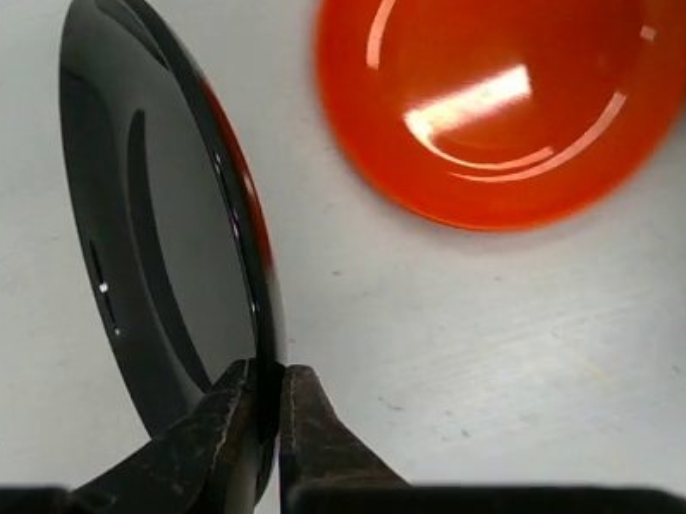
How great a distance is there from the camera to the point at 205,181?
0.552ft

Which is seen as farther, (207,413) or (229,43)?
(229,43)

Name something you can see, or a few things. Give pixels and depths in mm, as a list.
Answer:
- orange-red plate (508,48): 291 mm
- black plate (159,229): 202 mm

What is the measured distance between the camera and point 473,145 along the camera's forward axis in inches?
11.51

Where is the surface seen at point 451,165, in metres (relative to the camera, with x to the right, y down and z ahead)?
(0.045, -0.038, 0.293)

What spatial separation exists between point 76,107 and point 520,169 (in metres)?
0.178

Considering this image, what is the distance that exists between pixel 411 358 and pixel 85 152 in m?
0.167

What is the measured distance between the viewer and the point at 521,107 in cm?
29.0

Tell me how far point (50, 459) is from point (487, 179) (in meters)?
0.246

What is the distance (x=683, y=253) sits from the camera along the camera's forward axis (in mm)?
299

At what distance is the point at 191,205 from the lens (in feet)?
0.590

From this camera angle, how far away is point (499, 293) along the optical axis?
0.997ft

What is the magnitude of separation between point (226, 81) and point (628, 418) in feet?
0.768

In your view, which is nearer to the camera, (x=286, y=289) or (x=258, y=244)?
(x=258, y=244)

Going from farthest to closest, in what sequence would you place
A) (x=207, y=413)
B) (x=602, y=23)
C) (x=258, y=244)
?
(x=602, y=23) > (x=258, y=244) > (x=207, y=413)

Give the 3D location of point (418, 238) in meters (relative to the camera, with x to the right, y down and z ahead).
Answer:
(0.033, -0.008, 0.304)

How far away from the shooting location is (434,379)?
1.007ft

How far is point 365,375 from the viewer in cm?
30.9
